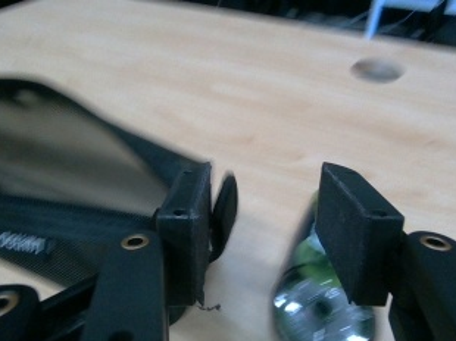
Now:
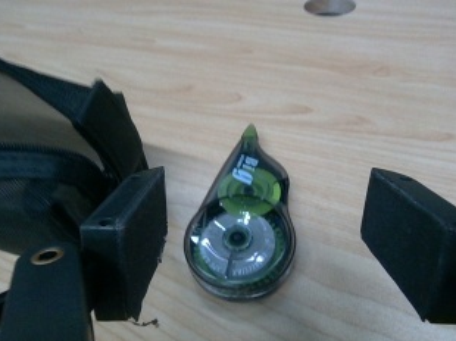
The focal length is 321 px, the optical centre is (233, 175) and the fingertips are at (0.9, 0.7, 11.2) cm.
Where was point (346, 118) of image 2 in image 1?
[403, 190]
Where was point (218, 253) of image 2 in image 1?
[303, 322]
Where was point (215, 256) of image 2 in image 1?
[300, 325]
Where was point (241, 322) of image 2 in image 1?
out of view
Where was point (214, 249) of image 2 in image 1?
[299, 317]
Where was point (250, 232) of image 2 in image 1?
[334, 307]
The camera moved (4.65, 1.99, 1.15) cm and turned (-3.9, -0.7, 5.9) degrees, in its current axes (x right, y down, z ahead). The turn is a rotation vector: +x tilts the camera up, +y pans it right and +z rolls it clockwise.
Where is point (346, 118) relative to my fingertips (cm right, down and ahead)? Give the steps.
Same point in image 1: (403, 190)
Lens distortion: small
Without the rotation = (403, 190) rotated by (3.9, 0.7, -5.9) degrees = (408, 150)
Parallax in x = 408 − 346 = 62 px
Pixels from centre = 408 − 233 = 175 px
Depth = (focal length × move right − pixels from centre × move ahead) ÷ parallax = (321 × 4.65 − 175 × 1.15) ÷ 62 = (1492.65 − 201.25) ÷ 62 = 1291.4 ÷ 62 = 20.8 cm
Right of the camera = (x − centre x) × depth ÷ focal length = (346 − 233) × 20.8 ÷ 321 = 7.3 cm
Down from the camera = (y − centre y) × depth ÷ focal length = (118 − 175) × 20.8 ÷ 321 = -3.7 cm
From the fingertips = (right, down, depth) − fingertips = (7.3, -3.7, 20.8) − (0.9, 0.7, 11.2) = (6.4, -4.4, 9.6) cm
If I closed now, would that point be between the fingertips? no
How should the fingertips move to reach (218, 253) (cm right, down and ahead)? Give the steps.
Same point in image 1: (303, 322)
Lens distortion: small
Without the rotation = (303, 322) rotated by (3.9, 0.7, -5.9) degrees = (318, 289)
Parallax in x = 318 − 218 = 100 px
Pixels from centre = 318 − 233 = 85 px
Depth = (focal length × move right − pixels from centre × move ahead) ÷ parallax = (321 × 4.65 − 85 × 1.15) ÷ 100 = (1492.65 − 97.75) ÷ 100 = 1394.9 ÷ 100 = 13.9 cm
Right of the camera = (x − centre x) × depth ÷ focal length = (218 − 233) × 13.9 ÷ 321 = -0.6 cm
Down from the camera = (y − centre y) × depth ÷ focal length = (253 − 175) × 13.9 ÷ 321 = 3.4 cm
From the fingertips = (right, down, depth) − fingertips = (-0.6, 3.4, 13.9) − (0.9, 0.7, 11.2) = (-1.5, 2.7, 2.7) cm
If I closed now, would that point be between the fingertips? no
